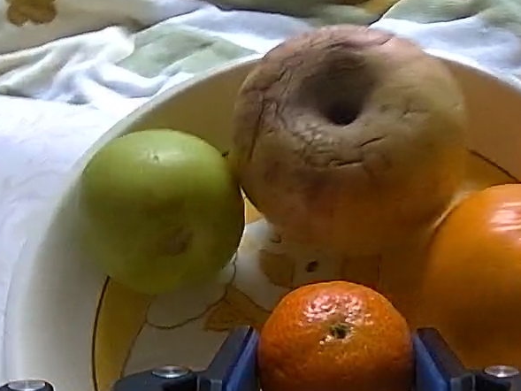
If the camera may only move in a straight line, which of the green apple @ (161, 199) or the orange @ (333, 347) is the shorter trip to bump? the orange
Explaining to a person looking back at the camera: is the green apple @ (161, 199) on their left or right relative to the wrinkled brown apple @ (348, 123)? right
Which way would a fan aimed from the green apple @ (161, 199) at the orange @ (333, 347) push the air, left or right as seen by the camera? right
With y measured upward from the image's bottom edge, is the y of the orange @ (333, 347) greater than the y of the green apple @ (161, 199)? no
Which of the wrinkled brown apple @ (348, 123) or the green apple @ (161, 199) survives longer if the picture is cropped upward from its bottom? the wrinkled brown apple
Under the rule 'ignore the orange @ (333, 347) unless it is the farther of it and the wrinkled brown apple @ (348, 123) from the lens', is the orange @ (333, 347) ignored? yes
